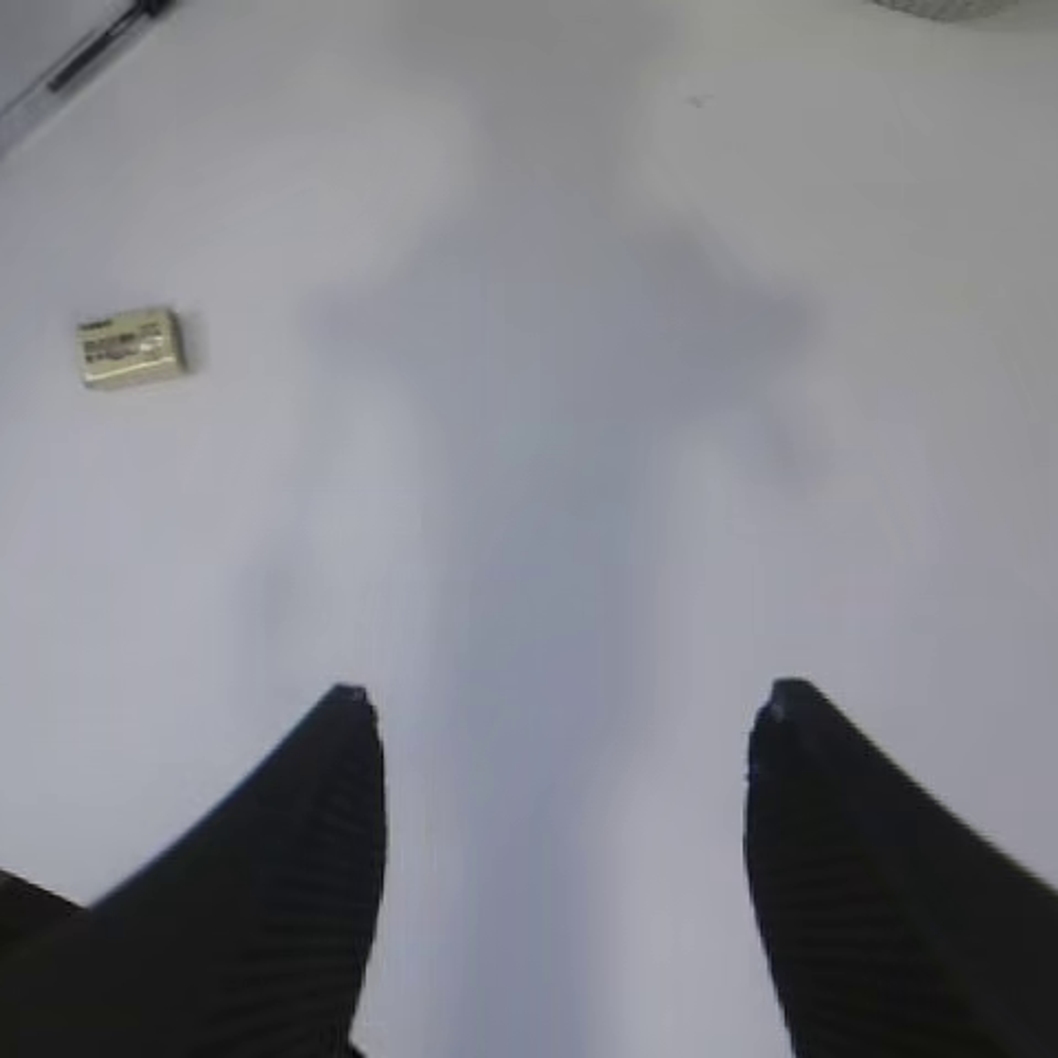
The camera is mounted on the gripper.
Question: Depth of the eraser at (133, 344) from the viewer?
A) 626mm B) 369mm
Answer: B)

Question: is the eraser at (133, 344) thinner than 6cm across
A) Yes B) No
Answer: A)

